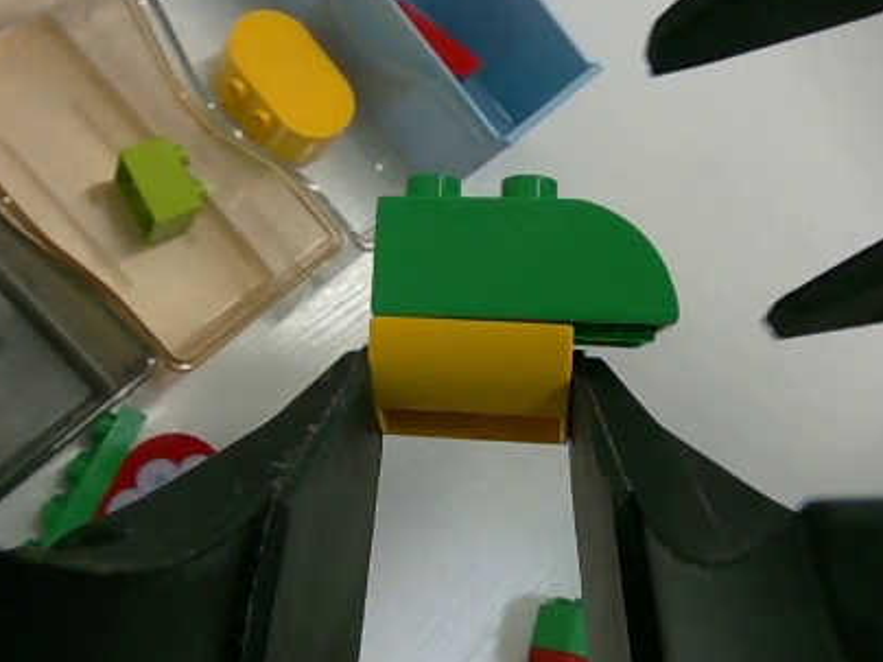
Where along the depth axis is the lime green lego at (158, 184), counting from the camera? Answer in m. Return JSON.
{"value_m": 0.327}
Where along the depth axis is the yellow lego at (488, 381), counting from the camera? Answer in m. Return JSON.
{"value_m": 0.134}
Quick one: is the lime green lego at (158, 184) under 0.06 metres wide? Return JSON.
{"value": true}
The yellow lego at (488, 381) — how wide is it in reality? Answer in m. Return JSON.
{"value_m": 0.031}
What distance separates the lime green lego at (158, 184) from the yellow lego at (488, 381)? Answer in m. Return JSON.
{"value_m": 0.239}
